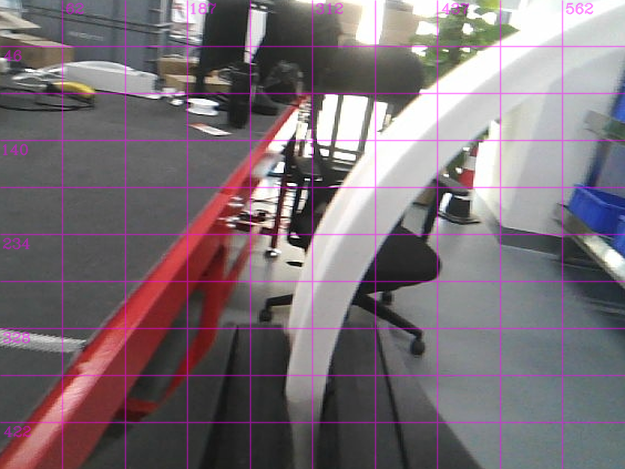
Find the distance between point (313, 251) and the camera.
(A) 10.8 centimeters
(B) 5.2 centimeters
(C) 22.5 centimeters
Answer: A
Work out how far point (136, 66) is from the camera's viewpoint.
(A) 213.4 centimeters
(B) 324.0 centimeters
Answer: A
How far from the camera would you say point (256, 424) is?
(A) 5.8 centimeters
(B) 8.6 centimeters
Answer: B
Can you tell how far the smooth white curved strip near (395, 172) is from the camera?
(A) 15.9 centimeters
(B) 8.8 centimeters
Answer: B
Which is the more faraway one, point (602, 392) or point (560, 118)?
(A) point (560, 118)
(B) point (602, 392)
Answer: A
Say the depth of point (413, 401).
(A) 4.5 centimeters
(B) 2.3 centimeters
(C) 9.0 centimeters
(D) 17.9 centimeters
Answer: C
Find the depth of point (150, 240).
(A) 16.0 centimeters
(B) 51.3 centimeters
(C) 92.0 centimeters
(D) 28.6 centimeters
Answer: C
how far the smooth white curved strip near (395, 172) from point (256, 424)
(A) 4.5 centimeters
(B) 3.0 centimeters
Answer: A
